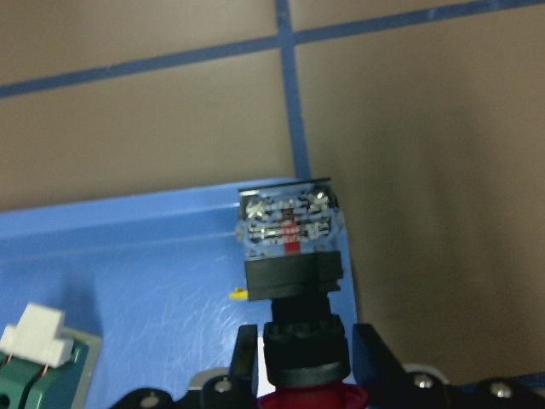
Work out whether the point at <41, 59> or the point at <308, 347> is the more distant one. The point at <41, 59>.
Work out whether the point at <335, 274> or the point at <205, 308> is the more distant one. The point at <205, 308>.
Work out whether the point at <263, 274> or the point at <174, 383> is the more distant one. The point at <174, 383>.
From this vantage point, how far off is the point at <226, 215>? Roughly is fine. 0.24 metres.
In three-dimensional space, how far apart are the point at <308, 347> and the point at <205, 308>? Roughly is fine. 0.13 metres.
